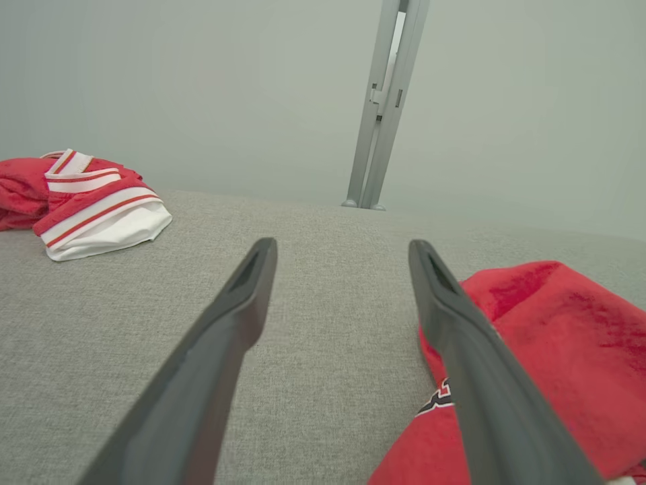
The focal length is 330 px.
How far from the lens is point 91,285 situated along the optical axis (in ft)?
0.881

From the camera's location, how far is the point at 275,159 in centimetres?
72.7

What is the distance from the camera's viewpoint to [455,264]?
358 mm

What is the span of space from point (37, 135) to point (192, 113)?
0.333 meters

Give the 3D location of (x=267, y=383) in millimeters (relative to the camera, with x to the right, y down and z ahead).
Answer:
(-35, 91, 217)

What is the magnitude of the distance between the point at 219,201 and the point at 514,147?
0.668m

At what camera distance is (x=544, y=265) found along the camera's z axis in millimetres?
211

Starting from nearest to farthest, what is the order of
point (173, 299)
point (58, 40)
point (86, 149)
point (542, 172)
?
point (173, 299)
point (58, 40)
point (86, 149)
point (542, 172)

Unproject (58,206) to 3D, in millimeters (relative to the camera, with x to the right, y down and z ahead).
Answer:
(-244, -34, 304)

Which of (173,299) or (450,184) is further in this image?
(450,184)

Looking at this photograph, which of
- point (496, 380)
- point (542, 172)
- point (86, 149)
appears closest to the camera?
point (496, 380)

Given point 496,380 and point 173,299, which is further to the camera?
point 173,299

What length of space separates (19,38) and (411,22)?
72.7 centimetres

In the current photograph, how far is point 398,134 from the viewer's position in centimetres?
70.1

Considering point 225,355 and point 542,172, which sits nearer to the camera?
point 225,355

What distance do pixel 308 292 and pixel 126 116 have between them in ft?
2.015

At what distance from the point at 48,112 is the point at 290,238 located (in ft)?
2.119

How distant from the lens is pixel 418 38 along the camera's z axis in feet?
1.977

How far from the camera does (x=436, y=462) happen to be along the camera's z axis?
15.8 centimetres

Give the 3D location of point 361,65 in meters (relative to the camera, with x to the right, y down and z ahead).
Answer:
(0.076, -0.352, 0.631)

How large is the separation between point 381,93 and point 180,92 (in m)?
0.404

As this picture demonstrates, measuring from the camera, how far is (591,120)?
70.1 centimetres

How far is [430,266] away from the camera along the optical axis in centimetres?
9.0
